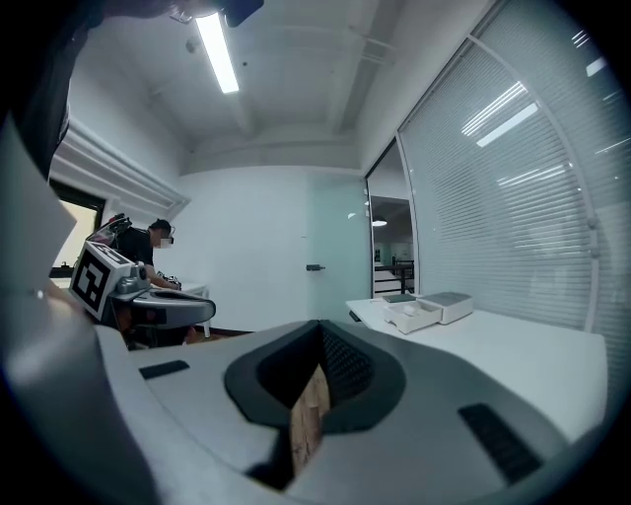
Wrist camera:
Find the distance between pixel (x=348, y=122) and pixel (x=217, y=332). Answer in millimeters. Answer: 3926 millimeters.
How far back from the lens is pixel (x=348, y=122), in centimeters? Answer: 210.2 centimeters.
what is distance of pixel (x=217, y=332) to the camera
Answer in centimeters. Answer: 170.0 centimeters.
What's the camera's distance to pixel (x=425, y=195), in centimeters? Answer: 94.8 centimeters.
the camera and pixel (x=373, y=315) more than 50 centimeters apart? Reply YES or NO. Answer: YES.
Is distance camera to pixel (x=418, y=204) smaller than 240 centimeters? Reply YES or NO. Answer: YES.
